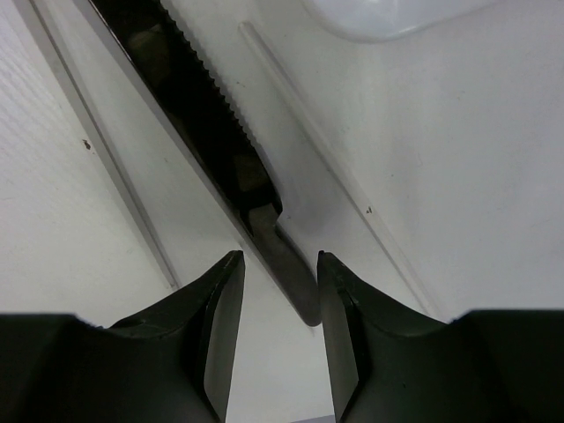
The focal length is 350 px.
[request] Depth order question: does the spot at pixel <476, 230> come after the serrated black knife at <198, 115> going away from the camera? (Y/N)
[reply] Y
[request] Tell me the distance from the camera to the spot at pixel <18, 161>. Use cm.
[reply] Roughly 12.1 cm
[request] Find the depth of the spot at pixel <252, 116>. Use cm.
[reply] Roughly 11.5 cm
